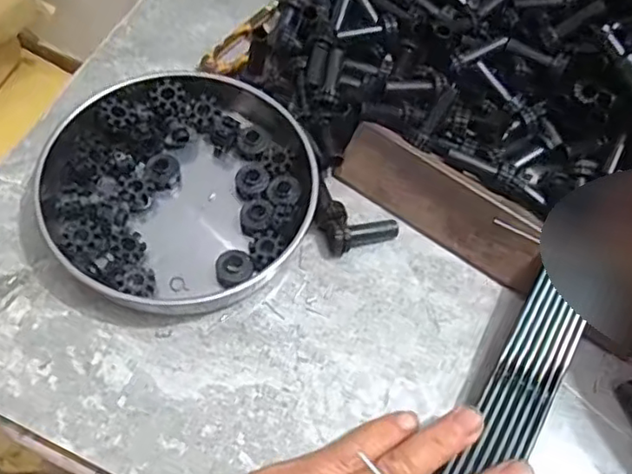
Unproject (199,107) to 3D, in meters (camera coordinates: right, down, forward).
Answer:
(-0.067, -0.074, 0.365)

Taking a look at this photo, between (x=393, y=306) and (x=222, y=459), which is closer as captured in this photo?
(x=222, y=459)

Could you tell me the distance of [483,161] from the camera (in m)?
0.35

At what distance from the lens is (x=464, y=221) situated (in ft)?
1.12

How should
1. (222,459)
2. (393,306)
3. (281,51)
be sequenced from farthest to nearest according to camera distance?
1. (281,51)
2. (393,306)
3. (222,459)

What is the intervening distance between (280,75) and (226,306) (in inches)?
5.80

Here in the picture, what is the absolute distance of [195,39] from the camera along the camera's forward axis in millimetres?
405

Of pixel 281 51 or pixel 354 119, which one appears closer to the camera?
pixel 354 119

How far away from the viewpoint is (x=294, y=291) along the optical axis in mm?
329

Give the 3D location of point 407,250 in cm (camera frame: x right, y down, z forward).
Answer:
(5.0, 0.7, 34.6)

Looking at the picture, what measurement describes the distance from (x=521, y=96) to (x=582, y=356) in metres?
0.15

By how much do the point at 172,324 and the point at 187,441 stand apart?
0.189 feet

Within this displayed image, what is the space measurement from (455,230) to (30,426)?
230 mm

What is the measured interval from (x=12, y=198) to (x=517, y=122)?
0.29 meters

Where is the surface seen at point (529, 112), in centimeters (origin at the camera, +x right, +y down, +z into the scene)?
(12.7, -7.4, 37.8)

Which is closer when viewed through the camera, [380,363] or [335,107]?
[380,363]

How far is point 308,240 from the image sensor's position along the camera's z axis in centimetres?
34.5

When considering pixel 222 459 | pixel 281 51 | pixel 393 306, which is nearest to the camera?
pixel 222 459

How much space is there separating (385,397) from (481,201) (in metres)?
0.11

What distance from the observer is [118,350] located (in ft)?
1.01

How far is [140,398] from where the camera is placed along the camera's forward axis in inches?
11.79

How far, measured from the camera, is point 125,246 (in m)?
0.32

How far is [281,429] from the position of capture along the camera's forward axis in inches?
11.71
